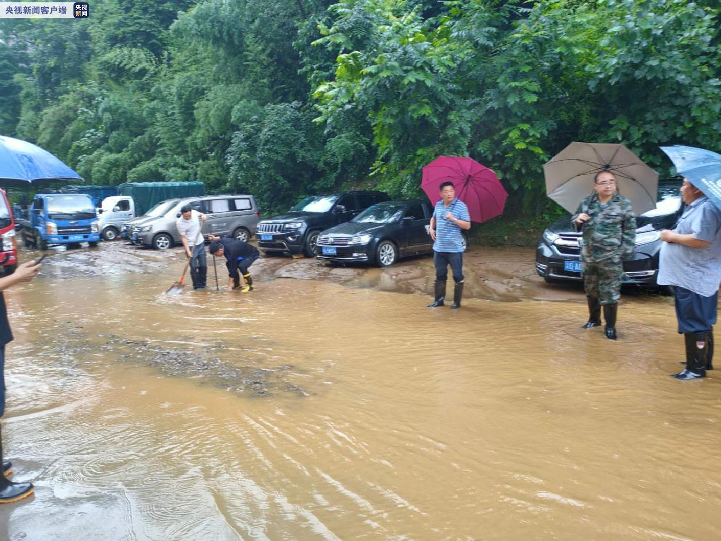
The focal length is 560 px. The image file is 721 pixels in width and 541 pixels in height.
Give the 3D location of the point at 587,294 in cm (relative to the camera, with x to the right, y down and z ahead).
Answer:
(260, 28, 646)

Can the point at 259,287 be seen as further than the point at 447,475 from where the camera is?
Yes

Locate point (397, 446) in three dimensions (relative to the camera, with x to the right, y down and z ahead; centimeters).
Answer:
(25, 118, 379)

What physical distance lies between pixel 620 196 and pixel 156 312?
6475 mm

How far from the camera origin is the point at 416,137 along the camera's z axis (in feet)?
41.7

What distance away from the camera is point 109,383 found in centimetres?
521

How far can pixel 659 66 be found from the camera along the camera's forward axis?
32.6 ft

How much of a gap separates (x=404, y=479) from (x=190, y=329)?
4.65 meters

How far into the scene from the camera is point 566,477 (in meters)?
3.29

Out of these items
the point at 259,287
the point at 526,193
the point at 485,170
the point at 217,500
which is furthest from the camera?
the point at 526,193

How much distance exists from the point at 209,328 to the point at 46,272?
8.16 metres

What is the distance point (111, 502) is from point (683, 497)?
3.17 m

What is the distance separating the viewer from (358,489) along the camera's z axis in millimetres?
3279

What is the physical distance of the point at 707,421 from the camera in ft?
13.2

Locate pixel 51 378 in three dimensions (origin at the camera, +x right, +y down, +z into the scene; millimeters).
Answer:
(-2990, 1042, 5446)

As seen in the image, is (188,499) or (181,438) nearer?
(188,499)

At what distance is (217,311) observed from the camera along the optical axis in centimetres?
843

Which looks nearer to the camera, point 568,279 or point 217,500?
point 217,500

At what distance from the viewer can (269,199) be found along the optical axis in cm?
2201

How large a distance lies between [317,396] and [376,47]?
9.75 m

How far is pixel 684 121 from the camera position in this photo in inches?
406

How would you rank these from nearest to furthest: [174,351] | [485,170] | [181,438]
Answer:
[181,438] → [174,351] → [485,170]

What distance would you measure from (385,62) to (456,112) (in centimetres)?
183
